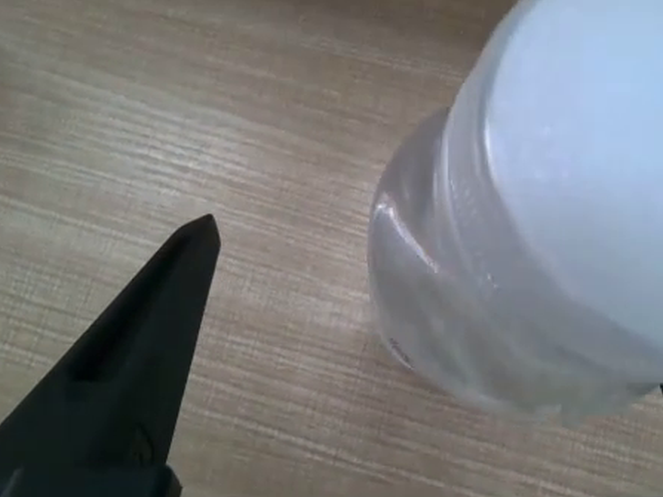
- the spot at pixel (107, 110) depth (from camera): 26.5 cm
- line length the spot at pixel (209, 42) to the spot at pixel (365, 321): 17.2 cm
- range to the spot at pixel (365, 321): 23.2 cm
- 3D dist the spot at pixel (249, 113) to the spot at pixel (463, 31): 12.3 cm
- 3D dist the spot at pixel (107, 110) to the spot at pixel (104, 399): 23.0 cm
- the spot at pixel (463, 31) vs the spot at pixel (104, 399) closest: the spot at pixel (104, 399)
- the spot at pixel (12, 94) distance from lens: 27.2 cm
